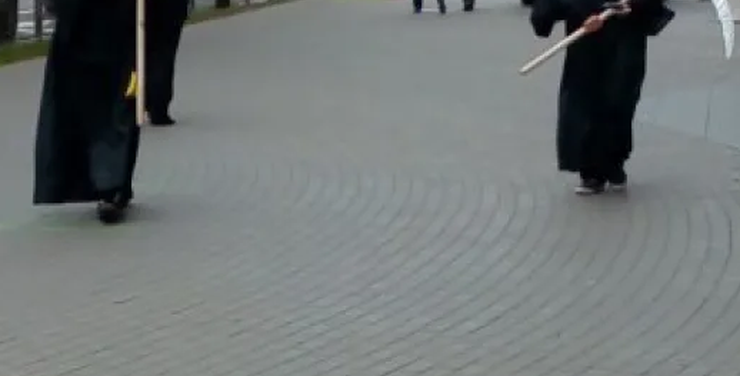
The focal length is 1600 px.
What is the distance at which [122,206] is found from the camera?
28.3ft

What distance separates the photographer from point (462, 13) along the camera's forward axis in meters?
24.1

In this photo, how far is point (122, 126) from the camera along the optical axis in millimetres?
8378

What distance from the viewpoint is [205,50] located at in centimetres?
1790

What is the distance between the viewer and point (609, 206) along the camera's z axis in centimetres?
907

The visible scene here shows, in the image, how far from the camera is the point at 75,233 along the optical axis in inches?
329

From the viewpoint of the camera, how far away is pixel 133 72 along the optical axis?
843cm

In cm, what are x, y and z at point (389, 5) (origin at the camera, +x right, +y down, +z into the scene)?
(32, -300, 2621)

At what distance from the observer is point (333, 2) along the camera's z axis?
1054 inches

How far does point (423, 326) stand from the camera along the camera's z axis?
22.0 feet
